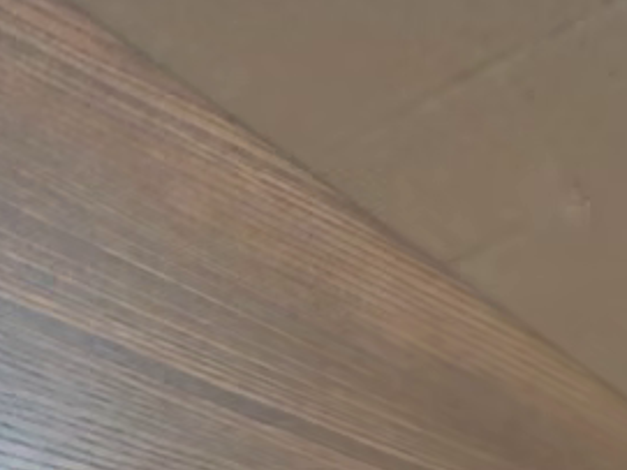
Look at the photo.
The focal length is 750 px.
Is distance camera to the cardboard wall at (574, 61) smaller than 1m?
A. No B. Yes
B
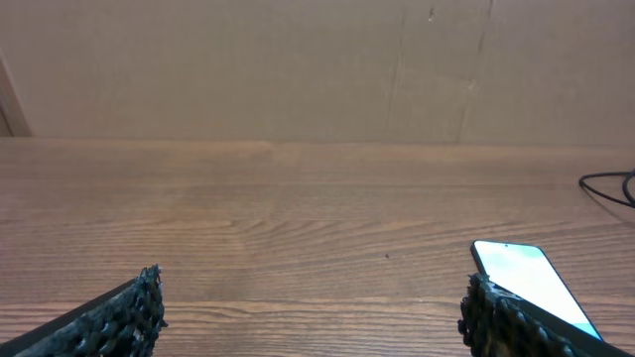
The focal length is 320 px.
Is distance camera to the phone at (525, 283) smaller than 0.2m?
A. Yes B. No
B
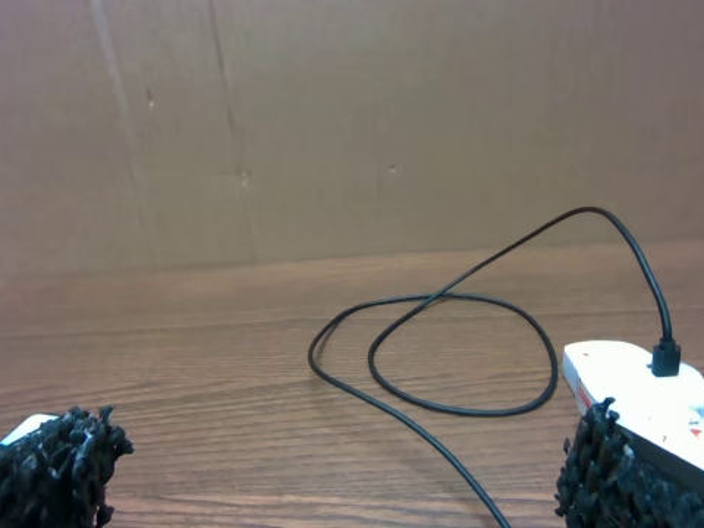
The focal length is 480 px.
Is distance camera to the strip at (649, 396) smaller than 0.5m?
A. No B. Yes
B
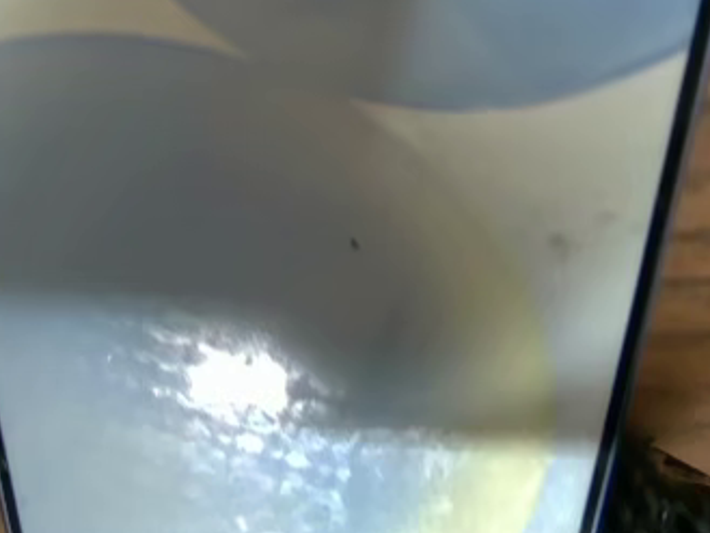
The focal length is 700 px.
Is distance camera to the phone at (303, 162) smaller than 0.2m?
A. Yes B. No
A
